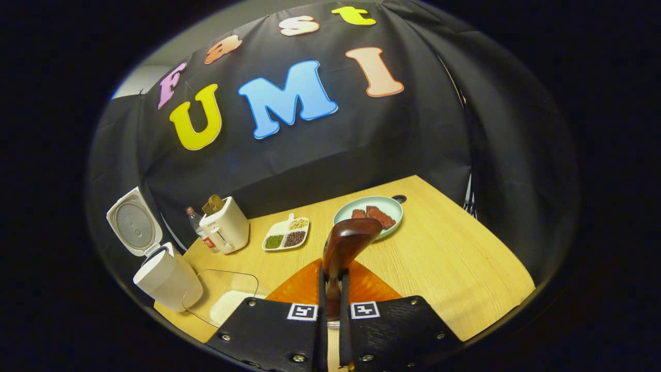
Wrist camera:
<question>Tell me the distance between the camera and the dark wooden spoon @ [348, 240]. Measure in cm. Roughly is fine.</question>
<answer>8 cm</answer>
<question>What is the direct line distance between the dark wooden spoon @ [348, 240] and the white toaster @ [224, 230]? Measure in cm. Roughly is fine.</question>
<answer>53 cm</answer>
<question>Can you tell if the small bottle @ [195, 220] is more than 110 cm away from the camera?</question>
<answer>no</answer>
<question>Estimate depth: the pale plate @ [392, 206]. Measure in cm. Roughly is fine.</question>
<answer>44 cm</answer>
<question>Compute the depth of the white toaster @ [224, 230] in camera coordinates. Measure in cm. Roughly is fine.</question>
<answer>45 cm</answer>
<question>Please report the distance between the lens and the surface at [413, 254]. Measure in cm. Roughly is fine.</question>
<answer>29 cm</answer>
